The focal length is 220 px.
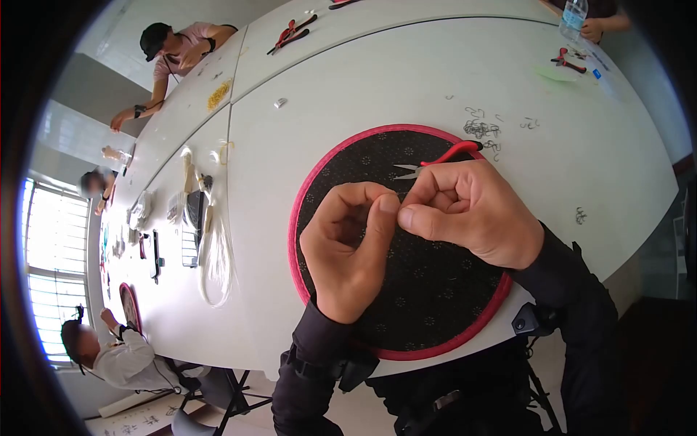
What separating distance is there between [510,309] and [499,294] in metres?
0.03

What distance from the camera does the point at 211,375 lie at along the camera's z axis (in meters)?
0.72

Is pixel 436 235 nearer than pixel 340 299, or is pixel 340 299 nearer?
pixel 436 235

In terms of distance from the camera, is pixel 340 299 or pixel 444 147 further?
pixel 444 147

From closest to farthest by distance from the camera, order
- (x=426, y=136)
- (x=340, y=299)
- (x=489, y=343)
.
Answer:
(x=340, y=299)
(x=489, y=343)
(x=426, y=136)

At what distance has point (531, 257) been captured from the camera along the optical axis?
0.13 meters

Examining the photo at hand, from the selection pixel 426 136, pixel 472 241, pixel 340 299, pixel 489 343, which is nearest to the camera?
pixel 472 241

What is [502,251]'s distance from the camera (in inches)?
5.30

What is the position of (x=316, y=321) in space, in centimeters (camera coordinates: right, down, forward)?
(-4.5, 8.7, 19.7)

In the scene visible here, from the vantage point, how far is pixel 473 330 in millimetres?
220

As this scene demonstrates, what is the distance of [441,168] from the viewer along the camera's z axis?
15.7 cm

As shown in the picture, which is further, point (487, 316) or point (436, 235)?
point (487, 316)

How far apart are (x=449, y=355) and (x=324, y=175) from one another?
0.935 ft

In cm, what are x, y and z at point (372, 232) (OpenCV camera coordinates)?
(0.7, 0.2, 16.4)

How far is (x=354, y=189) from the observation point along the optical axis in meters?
0.17

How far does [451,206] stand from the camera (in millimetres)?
158

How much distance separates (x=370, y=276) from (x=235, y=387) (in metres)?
1.07

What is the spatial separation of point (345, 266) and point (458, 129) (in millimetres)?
246

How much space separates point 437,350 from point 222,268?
1.208ft

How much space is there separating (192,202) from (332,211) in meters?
0.42

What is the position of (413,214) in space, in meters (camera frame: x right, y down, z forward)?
(0.036, -0.011, 0.156)

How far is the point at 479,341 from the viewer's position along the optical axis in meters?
0.22

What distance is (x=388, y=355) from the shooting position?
23.8 centimetres
